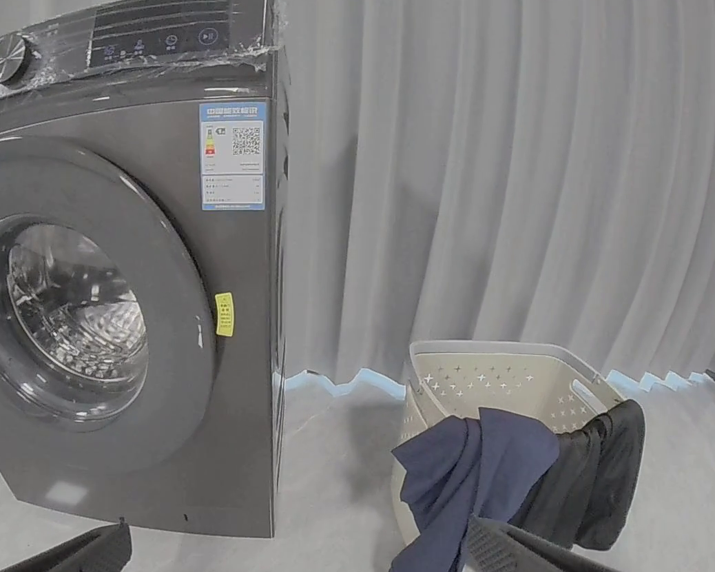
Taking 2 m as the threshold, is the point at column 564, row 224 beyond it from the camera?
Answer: No.
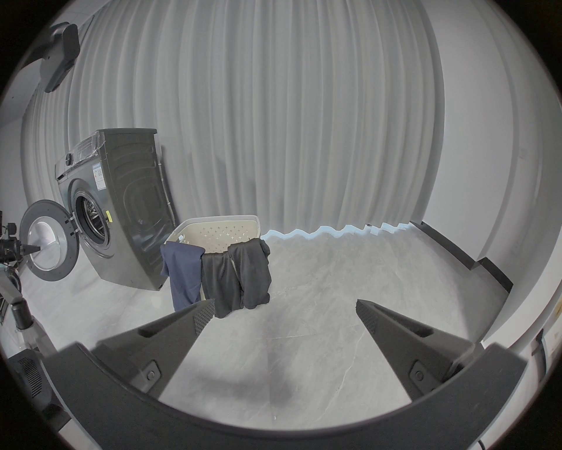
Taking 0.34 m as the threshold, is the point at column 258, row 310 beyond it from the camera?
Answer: Yes.
